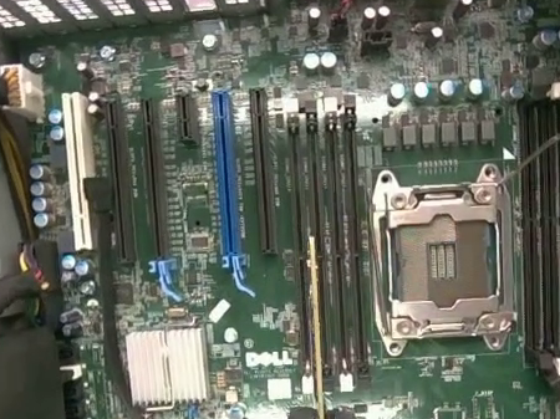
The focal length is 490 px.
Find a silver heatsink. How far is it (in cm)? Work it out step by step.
Location: (167, 367)
Edge pixels: (127, 369), (206, 362)
Span in the image = √((206 − 127)² + (369 − 362)²) = 79 px
True span ≈ 4.6 cm
Depth = focal length × true span / span in the image = 490 × 4.6 / 79 = 28.5 cm
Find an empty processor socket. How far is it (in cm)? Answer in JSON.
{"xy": [439, 261], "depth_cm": 27.2}
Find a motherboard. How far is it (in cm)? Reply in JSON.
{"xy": [258, 335], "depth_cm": 28.5}
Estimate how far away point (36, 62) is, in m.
0.279
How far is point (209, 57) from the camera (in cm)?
27.4
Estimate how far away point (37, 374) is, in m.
0.248
